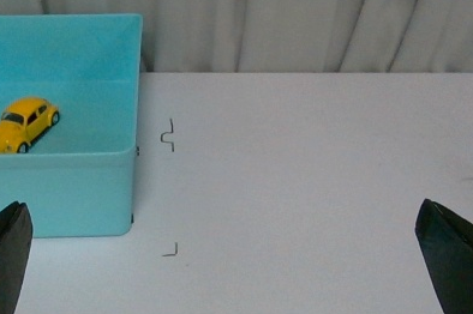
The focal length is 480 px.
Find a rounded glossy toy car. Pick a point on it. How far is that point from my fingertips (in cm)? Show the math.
Where the fingertips would meet: at (215, 206), depth ≈ 10.2 cm
Rounded glossy toy car: at (28, 116), depth ≈ 51.4 cm
Forward = object depth - fingertip depth = 51.4 - 10.2 = 41.2 cm
Right of the fingertips ≈ -16.5 cm
Down from the fingertips ≈ -0.9 cm
Distance = √(forward² + right² + down²) = √(41.2² + (-16.5)² + (-0.9)²) = 44.4 cm
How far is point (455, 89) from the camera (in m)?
0.688
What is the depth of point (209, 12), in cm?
61.8
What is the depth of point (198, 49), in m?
0.646
